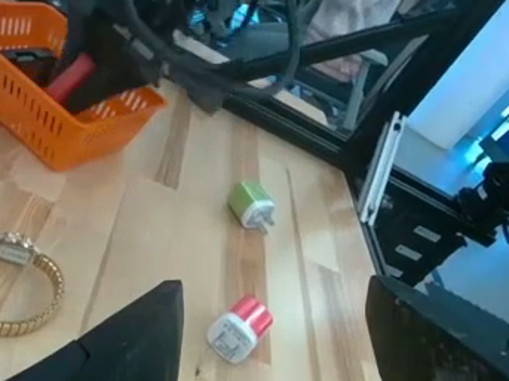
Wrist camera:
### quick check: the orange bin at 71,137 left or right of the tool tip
It's left for the orange bin at 71,137.

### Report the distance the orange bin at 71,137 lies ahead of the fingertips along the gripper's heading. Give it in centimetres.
I'd say 23.7 centimetres.

